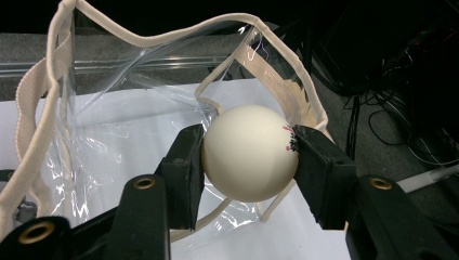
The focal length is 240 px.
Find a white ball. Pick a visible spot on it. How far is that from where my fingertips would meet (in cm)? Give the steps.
Where the fingertips would meet: pixel (247, 143), depth: about 11.2 cm
White ball: pixel (249, 145), depth: about 8.5 cm
Ahead = object depth - fingertip depth = 8.5 - 11.2 = -2.7 cm
Right of the fingertips: about -0.1 cm
Down from the fingertips: about -0.1 cm
Straight-line distance = sqrt(ahead^2 + right^2 + down^2) = sqrt((-2.7)^2 + (-0.1)^2 + (-0.1)^2) = 2.7 cm
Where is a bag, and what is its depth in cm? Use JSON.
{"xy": [114, 98], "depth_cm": 38.3}
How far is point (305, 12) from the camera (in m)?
1.326
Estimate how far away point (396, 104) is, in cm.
161.1
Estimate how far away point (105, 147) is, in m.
0.342
